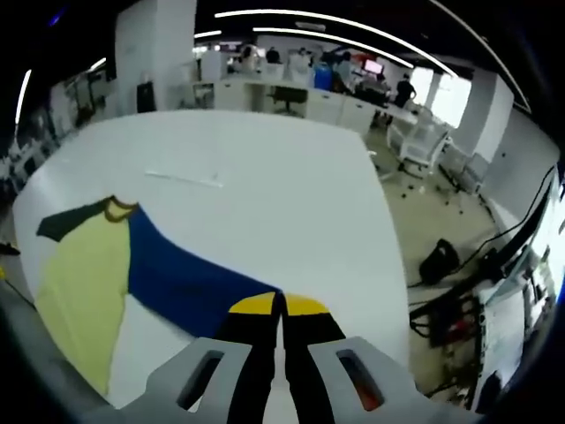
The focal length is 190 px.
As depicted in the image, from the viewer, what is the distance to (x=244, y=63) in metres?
3.272

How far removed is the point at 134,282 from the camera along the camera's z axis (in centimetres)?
24.5

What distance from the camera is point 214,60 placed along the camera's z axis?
1.662 m

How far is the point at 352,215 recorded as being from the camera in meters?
0.426

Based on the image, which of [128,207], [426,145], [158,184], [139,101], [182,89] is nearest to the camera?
[128,207]

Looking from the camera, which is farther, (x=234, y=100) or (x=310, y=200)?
(x=234, y=100)

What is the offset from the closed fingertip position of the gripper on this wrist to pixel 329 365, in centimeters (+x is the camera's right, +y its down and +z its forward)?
(0.5, -0.5, -8.3)

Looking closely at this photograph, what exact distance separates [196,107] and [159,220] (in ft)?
9.038

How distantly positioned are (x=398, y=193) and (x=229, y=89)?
2351 mm

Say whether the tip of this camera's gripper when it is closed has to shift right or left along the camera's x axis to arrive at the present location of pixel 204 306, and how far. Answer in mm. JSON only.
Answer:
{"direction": "left", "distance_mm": 129}

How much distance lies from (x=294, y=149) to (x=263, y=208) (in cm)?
30.6

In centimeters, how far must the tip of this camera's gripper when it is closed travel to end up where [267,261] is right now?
20.2

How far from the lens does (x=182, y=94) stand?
7.502 ft

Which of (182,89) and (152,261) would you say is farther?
(182,89)

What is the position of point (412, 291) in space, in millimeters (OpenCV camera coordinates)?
(993, 598, 1048)

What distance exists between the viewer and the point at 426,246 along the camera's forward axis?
4.341 ft

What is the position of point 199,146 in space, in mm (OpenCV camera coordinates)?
(-284, -231, 589)

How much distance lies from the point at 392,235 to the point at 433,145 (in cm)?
183.9

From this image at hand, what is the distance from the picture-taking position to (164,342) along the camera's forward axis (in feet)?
0.639

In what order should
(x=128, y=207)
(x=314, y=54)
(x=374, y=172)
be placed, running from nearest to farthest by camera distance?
(x=128, y=207) → (x=374, y=172) → (x=314, y=54)

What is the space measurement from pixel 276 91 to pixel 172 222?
308.7 centimetres

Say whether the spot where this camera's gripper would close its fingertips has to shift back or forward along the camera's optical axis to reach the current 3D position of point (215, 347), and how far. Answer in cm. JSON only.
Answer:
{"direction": "back", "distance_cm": 7.5}

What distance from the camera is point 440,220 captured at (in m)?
1.592

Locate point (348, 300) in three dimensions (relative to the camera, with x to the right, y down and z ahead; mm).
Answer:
(117, 152, 281)

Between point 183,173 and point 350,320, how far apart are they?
53.0cm

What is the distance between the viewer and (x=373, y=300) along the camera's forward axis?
281 mm

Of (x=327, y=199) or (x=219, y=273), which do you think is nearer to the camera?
(x=219, y=273)
